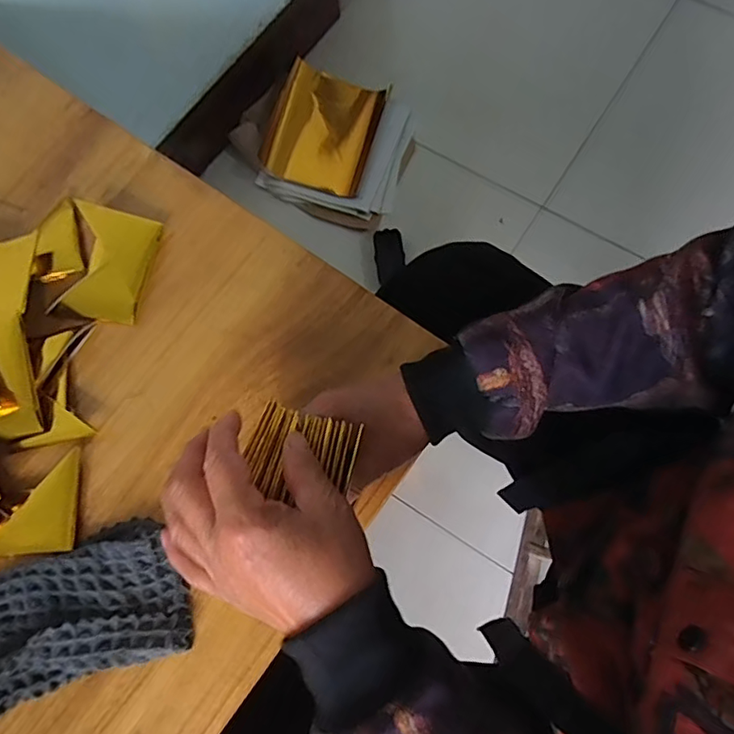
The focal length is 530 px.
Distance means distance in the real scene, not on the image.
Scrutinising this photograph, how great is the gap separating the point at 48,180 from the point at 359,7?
3.070 ft

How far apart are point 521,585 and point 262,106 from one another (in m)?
0.986

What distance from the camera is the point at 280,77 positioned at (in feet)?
3.495

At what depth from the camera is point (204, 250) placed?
472 millimetres

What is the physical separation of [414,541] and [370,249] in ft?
1.676

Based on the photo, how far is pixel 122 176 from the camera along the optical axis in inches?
19.64

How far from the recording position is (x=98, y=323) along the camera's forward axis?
0.456 meters

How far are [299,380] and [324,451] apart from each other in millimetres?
128

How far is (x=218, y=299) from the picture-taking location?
456 mm

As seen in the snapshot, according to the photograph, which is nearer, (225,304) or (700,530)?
(700,530)

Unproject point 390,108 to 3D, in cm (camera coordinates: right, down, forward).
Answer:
(4.6, -49.4, 105.2)

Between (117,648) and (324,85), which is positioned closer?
(117,648)

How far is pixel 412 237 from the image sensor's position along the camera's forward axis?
94.6cm

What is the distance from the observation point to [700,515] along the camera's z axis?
25.0cm

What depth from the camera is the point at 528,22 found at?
1279mm

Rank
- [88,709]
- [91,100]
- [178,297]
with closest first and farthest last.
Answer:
[88,709] < [178,297] < [91,100]

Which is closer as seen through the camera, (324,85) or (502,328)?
(502,328)

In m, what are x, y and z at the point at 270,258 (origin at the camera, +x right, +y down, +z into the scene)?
(-0.082, -0.091, 0.464)

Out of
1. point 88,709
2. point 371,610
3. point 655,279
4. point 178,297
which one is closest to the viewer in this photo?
point 371,610

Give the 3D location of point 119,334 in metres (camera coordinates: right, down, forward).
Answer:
(-0.205, -0.025, 0.451)

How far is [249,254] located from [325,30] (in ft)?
2.832

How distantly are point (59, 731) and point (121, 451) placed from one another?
0.644ft

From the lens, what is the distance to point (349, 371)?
1.401ft
